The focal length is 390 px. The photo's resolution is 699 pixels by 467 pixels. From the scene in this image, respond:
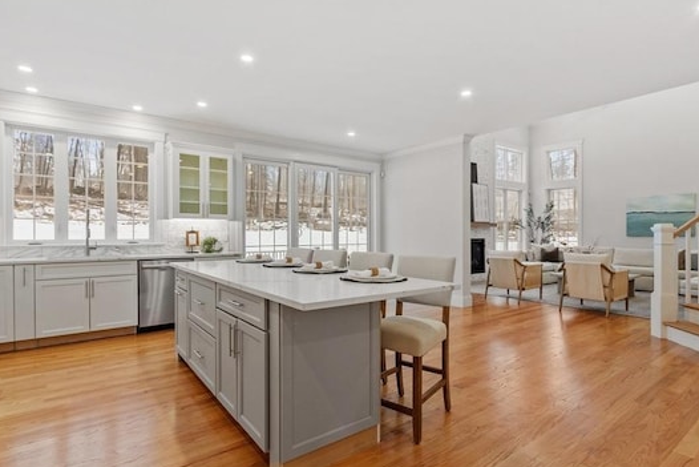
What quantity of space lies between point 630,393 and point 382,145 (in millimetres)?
5094

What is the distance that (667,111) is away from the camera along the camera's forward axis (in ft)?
26.5

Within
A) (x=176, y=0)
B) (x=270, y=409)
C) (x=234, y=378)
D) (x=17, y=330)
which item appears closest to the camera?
(x=270, y=409)

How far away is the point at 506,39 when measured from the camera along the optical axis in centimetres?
306

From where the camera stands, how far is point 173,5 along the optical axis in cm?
261

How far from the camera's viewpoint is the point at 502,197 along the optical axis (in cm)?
999

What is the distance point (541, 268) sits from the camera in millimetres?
6745

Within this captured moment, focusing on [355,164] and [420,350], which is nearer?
[420,350]

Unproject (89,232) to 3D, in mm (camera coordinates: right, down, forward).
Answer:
(-3118, -18, 4665)

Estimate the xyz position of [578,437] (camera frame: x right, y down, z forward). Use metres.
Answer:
(1.28, 1.14, 2.16)

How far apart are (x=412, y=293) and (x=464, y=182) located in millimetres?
4556

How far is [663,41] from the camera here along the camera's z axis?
3085 millimetres

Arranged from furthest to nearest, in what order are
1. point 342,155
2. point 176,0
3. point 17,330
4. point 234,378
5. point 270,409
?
point 342,155, point 17,330, point 176,0, point 234,378, point 270,409

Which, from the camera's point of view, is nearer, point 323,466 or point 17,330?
point 323,466

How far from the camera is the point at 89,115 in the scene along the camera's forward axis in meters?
4.66

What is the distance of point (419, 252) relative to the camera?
686cm

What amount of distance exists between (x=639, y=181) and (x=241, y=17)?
9066mm

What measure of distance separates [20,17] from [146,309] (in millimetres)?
2931

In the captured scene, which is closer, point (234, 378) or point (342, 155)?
point (234, 378)

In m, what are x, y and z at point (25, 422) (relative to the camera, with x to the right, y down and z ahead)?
(-1.98, 1.15, 2.37)

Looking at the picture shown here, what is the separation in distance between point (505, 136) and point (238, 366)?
31.5ft

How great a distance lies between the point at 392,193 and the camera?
24.3 ft

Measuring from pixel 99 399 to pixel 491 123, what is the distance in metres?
5.39
